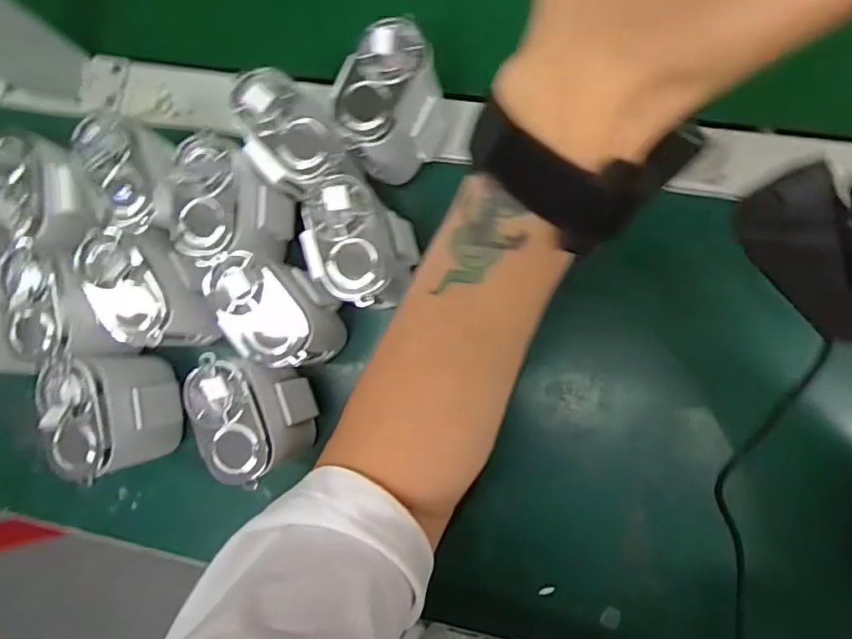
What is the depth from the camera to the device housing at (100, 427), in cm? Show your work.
Edges: (38, 420), (183, 420)
Physical span across the line of sight ≈ 8.9 cm
Span in pixels = 183 - 38 = 145 px
Focal length ≈ 580 px
Distance = focal length × physical span / span in pixels = 580 × 8.9 / 145 = 35.6 cm
